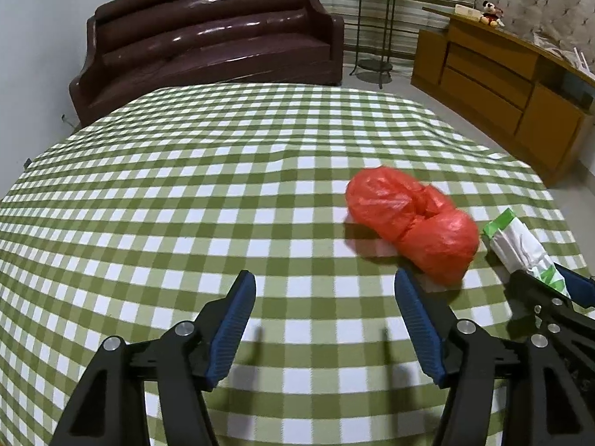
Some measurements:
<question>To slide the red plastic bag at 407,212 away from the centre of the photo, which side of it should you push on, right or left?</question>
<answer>left</answer>
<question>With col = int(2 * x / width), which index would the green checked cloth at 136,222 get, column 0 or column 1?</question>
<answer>column 0</answer>
